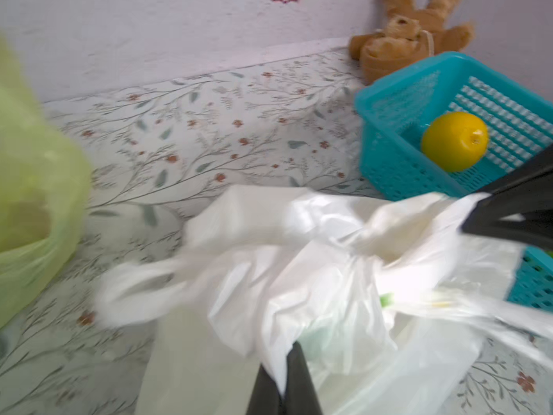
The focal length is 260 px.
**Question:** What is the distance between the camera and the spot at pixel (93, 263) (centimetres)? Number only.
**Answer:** 28.2

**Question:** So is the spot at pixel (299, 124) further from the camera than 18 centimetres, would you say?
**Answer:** yep

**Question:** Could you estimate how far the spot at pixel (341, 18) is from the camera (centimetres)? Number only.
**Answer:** 57.3

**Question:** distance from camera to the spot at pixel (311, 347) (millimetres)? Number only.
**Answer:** 104

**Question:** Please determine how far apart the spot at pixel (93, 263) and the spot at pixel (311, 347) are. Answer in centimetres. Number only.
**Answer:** 27.0

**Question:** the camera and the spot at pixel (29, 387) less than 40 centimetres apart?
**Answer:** yep

